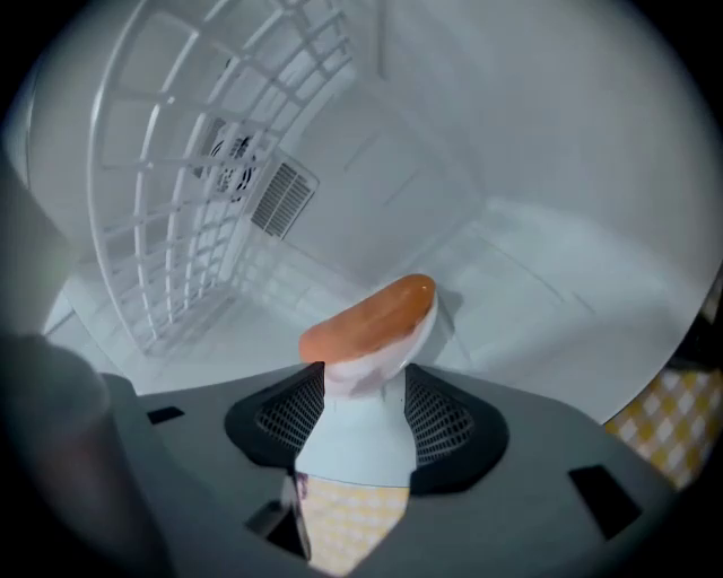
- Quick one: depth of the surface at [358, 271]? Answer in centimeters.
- roughly 20.9 cm
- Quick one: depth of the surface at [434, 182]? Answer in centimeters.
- roughly 15.2 cm
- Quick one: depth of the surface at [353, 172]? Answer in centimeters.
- roughly 15.4 cm
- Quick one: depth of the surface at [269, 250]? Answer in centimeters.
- roughly 20.3 cm
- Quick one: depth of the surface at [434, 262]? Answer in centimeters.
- roughly 18.6 cm
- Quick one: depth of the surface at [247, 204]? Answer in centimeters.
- roughly 16.9 cm
